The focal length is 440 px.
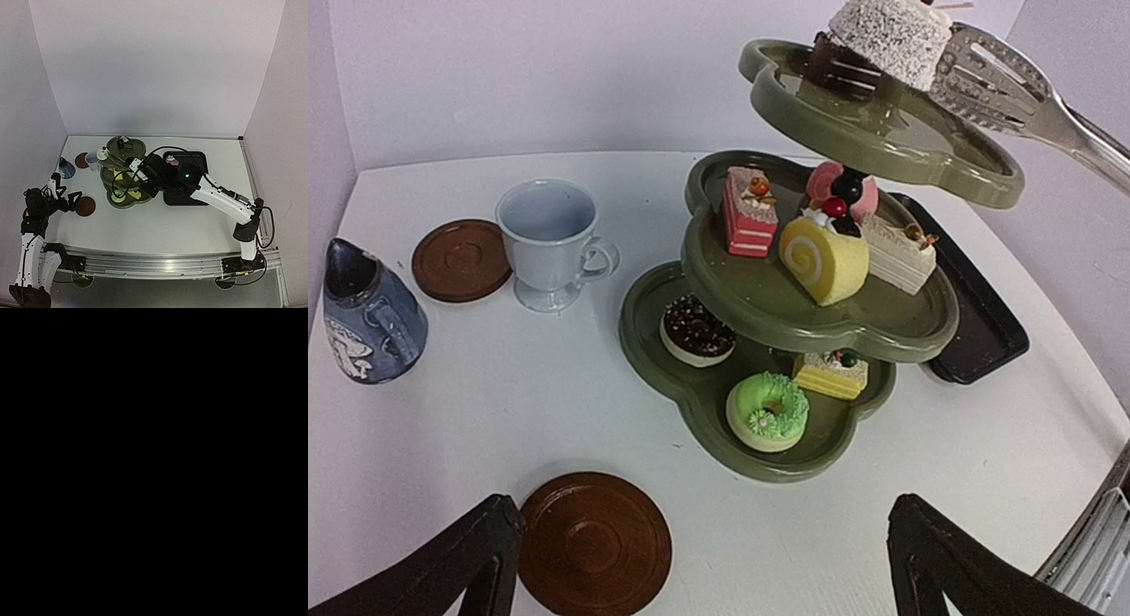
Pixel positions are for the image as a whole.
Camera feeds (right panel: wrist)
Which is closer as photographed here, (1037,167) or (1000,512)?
(1000,512)

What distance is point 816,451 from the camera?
34.7cm

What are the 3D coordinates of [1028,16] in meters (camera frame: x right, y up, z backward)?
(0.684, 0.602, -0.610)

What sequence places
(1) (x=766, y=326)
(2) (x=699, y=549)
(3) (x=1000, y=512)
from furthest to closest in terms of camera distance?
(3) (x=1000, y=512) > (2) (x=699, y=549) > (1) (x=766, y=326)

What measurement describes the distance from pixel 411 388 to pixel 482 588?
0.290 meters

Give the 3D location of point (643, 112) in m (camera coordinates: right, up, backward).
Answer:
(-0.090, 0.272, -0.585)

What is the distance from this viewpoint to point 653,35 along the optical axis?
1.635 ft

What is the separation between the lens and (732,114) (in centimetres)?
64.5

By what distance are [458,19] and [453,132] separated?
157 millimetres

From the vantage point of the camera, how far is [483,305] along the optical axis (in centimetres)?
36.9

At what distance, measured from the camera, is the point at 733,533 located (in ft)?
0.962

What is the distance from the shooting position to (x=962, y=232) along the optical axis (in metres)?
0.722

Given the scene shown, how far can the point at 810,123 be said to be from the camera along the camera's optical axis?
184 millimetres

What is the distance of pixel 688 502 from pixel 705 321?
15.5cm

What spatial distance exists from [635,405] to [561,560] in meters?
0.140

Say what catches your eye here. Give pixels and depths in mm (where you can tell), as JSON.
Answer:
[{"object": "small blue-grey pot", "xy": [366, 321], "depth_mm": 252}, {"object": "three-tier stand", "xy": [745, 289], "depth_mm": 274}, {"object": "white mug", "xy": [552, 242]}, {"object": "white cake", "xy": [892, 32]}]

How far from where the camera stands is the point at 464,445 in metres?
0.282
